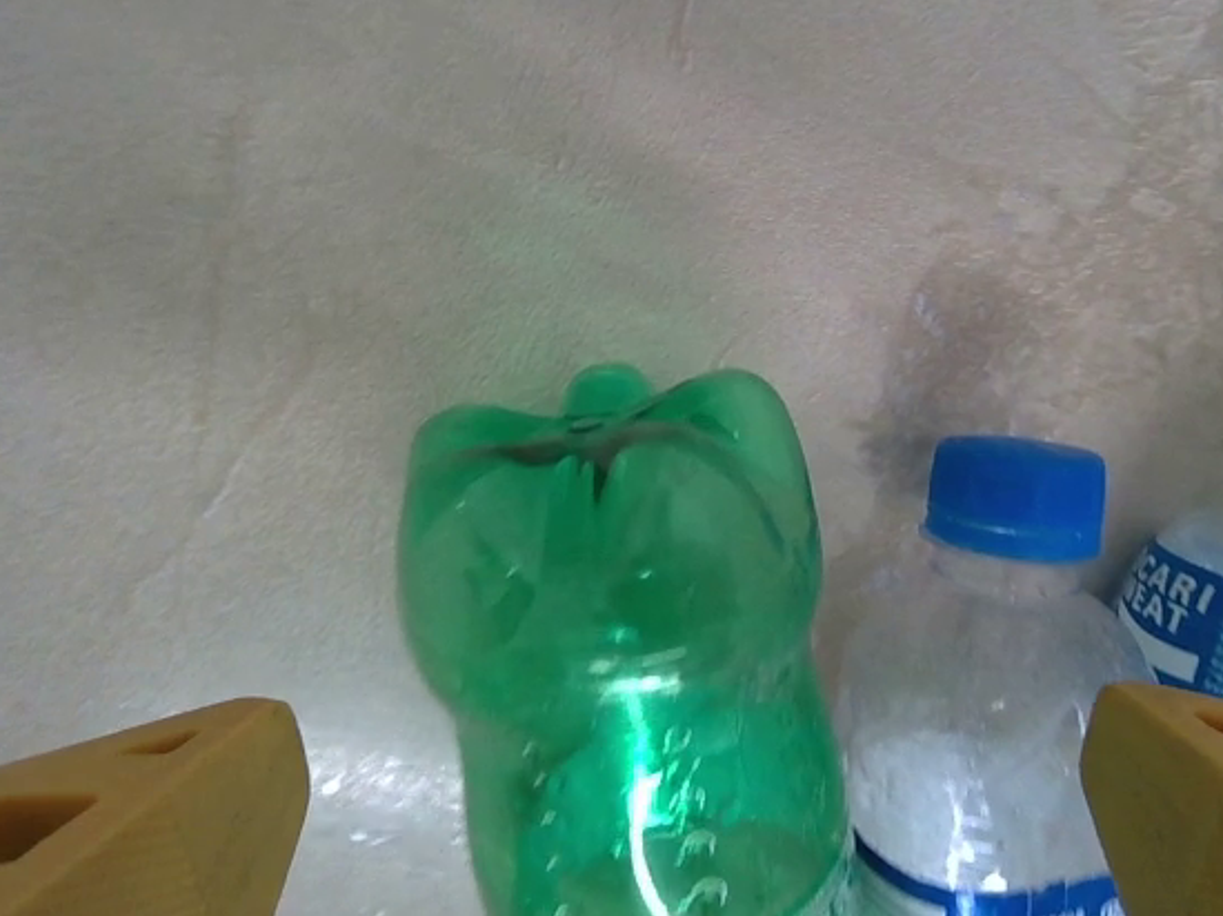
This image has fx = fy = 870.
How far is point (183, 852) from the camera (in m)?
0.074
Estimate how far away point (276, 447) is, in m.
0.141
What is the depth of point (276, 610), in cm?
14.6
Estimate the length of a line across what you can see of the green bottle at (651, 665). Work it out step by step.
Real span ≈ 5.5 cm
Endpoints: (432, 690), (812, 648)
Span in the image = sqrt((812 - 432)^2 + (690 - 648)^2) = 382 px
